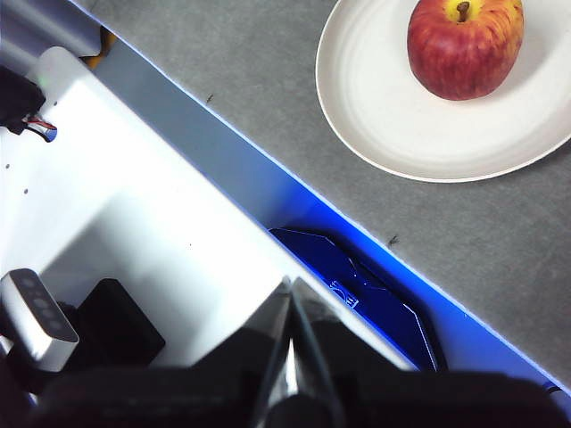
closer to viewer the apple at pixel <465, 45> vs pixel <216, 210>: The apple at pixel <465, 45>
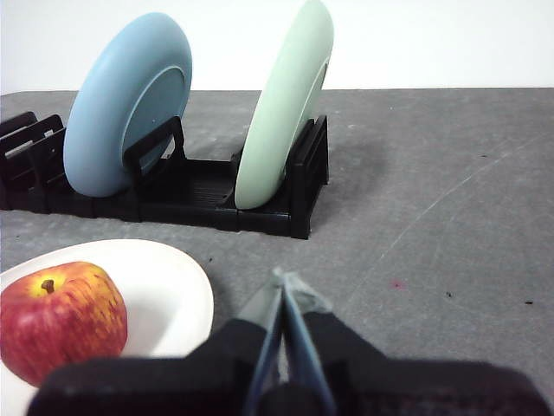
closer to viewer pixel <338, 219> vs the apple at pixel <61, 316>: The apple at pixel <61, 316>
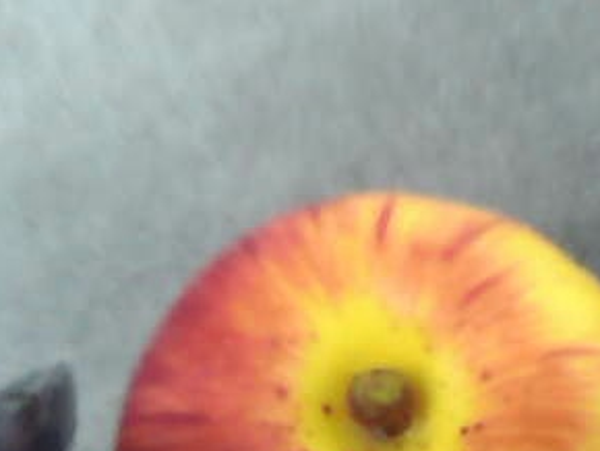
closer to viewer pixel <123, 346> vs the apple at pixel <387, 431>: The apple at pixel <387, 431>
